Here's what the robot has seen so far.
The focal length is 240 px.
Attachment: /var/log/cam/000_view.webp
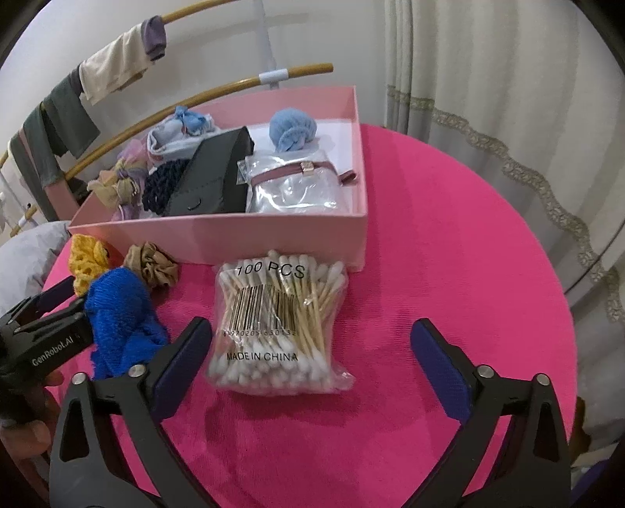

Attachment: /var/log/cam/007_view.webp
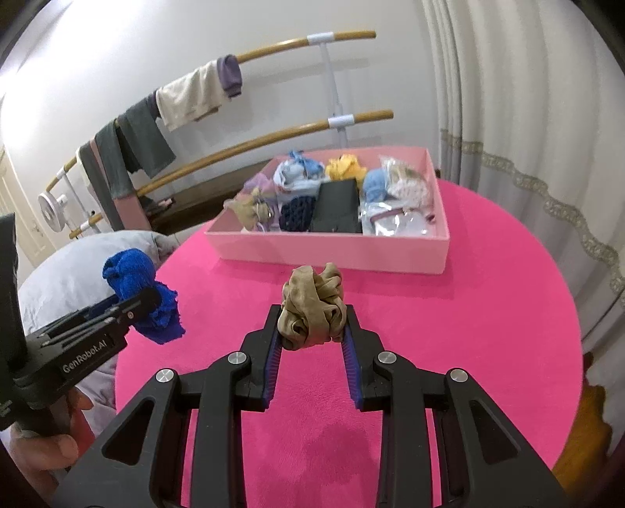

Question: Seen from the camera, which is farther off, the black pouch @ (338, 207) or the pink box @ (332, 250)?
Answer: the black pouch

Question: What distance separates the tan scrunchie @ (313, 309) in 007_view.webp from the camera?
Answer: 96 mm

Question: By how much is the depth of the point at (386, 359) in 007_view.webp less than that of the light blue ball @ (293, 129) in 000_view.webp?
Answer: 134 mm

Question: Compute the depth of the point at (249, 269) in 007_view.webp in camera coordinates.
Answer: 290 mm

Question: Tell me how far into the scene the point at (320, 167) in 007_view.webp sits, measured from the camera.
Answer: 356 mm

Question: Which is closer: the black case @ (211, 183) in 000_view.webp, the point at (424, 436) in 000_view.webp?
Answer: the point at (424, 436) in 000_view.webp

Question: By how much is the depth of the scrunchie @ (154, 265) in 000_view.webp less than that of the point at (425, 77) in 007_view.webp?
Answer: 1016 mm

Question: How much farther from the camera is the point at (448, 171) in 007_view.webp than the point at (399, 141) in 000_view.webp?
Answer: 1111 mm

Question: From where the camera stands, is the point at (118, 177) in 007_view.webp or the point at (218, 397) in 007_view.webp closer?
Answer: the point at (218, 397) in 007_view.webp

